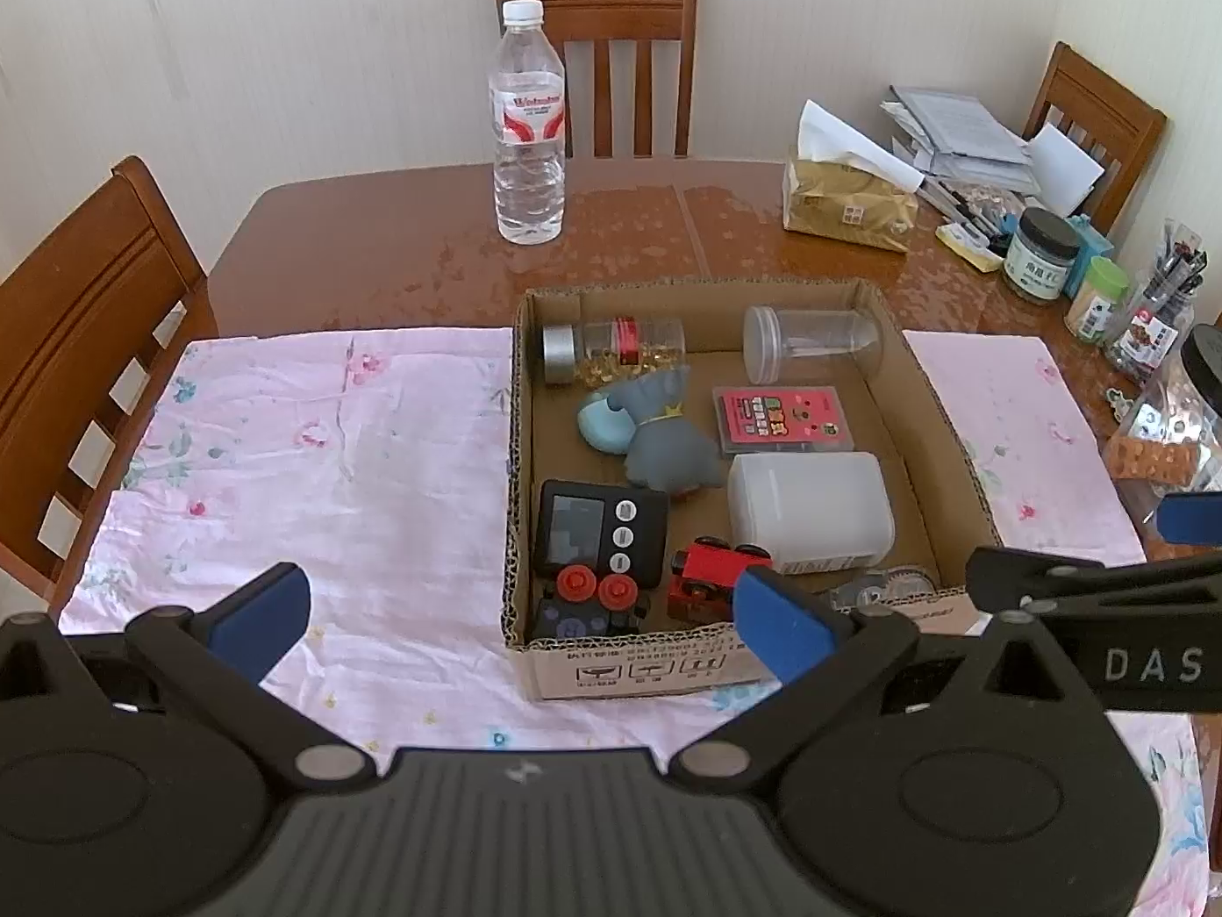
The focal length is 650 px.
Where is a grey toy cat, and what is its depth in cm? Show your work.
Position in the image: (668, 456)
Opposite edges: (647, 373), (680, 494)
Apparent size = sqrt((680 - 647)**2 + (494 - 373)**2) = 125 px
Real size ~ 6.8 cm
Depth = focal length * real size / apparent size = 650 * 6.8 / 125 = 35.4 cm
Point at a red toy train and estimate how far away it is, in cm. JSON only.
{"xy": [707, 571], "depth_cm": 28.9}
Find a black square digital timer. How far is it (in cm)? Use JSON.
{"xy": [605, 528], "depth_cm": 33.4}
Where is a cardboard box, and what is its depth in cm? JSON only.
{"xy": [897, 421], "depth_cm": 37.5}
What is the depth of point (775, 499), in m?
0.313
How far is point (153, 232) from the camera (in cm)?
55.8
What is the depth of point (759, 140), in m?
1.285
